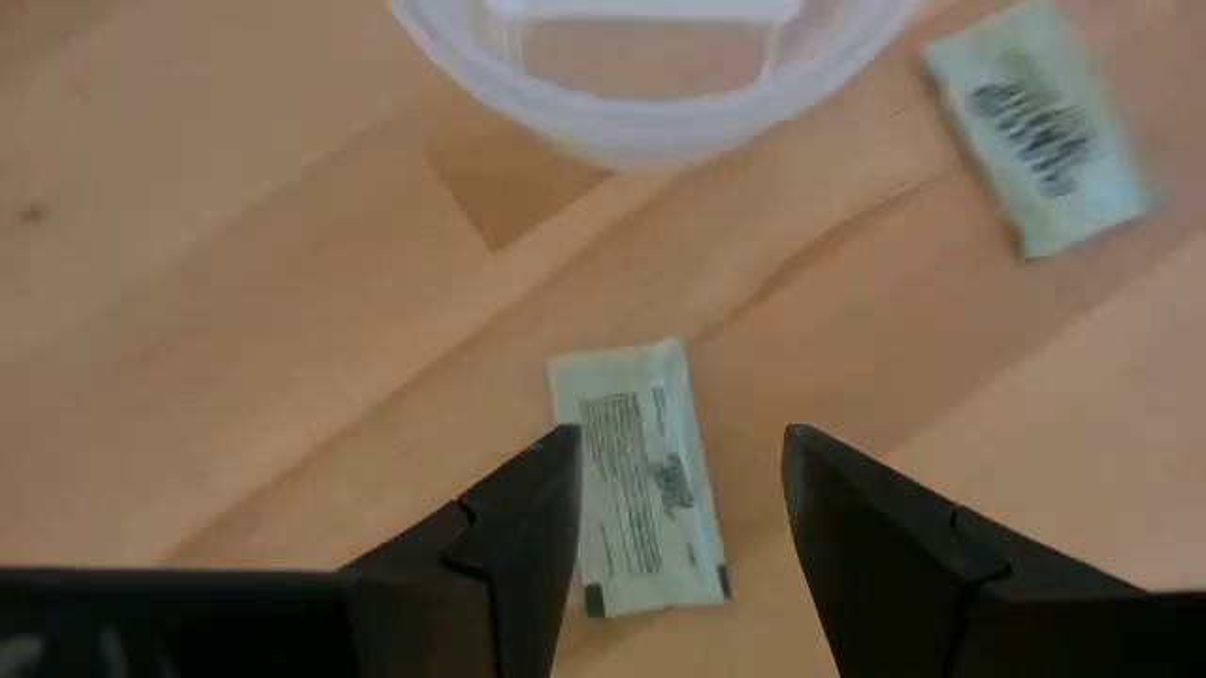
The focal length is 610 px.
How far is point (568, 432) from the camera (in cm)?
10.3
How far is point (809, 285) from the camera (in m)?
0.150
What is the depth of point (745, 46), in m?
0.155
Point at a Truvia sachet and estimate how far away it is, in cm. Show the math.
Location: (1027, 104)
Edges: (978, 158), (1103, 96)
Apparent size = sqrt((1103 - 978)^2 + (158 - 96)^2) = 140 px
Real size ≈ 3.7 cm
Depth = focal length * real size / apparent size = 610 * 3.7 / 140 = 16.1 cm
